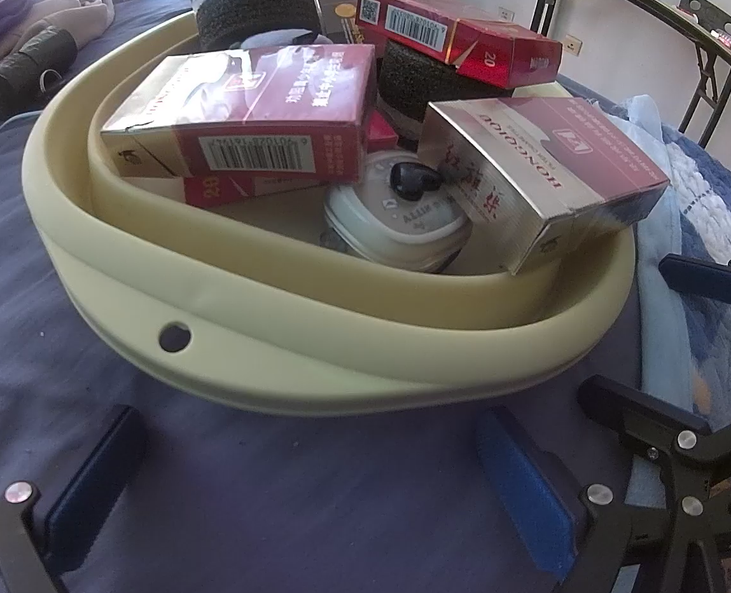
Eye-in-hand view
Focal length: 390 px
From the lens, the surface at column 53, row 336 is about 107 millimetres away.
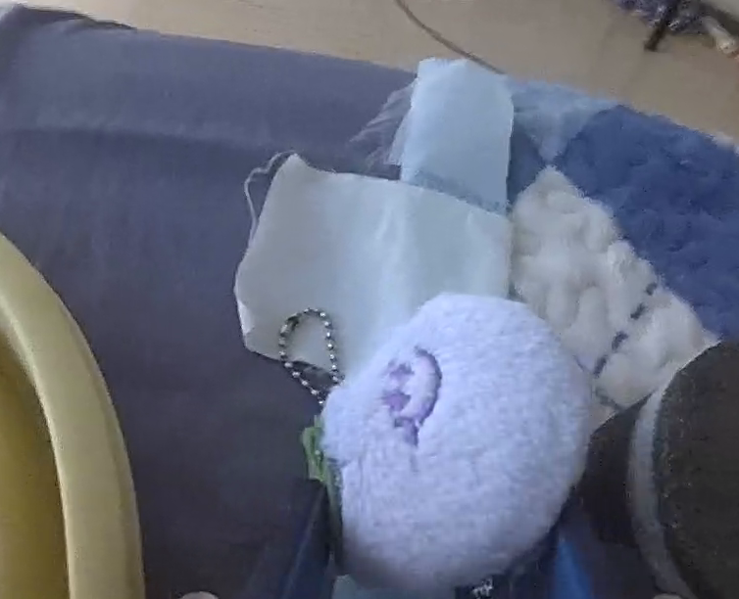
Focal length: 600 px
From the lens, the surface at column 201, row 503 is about 125 millimetres away.
